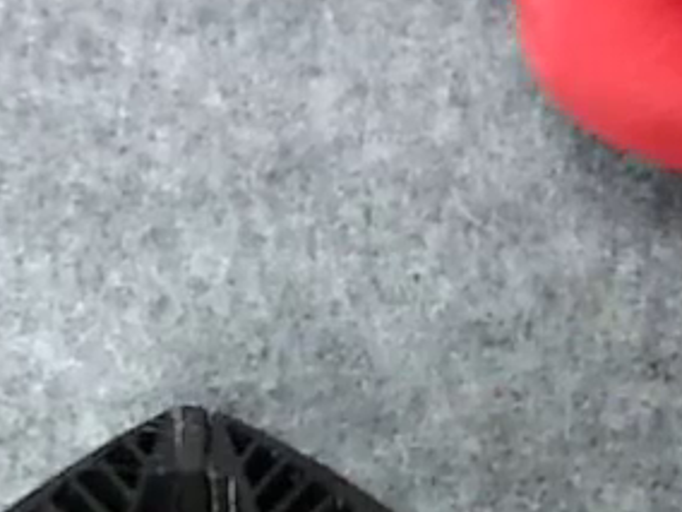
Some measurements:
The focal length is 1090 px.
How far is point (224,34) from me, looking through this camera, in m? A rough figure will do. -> Depth: 0.13 m.
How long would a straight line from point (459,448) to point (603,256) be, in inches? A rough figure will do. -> About 1 in.
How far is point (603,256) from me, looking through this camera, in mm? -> The camera is 129 mm from point (603,256).
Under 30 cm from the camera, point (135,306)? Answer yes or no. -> Yes
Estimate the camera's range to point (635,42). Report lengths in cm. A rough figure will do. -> The camera is 11 cm from point (635,42).
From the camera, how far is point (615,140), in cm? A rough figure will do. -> Around 11 cm.
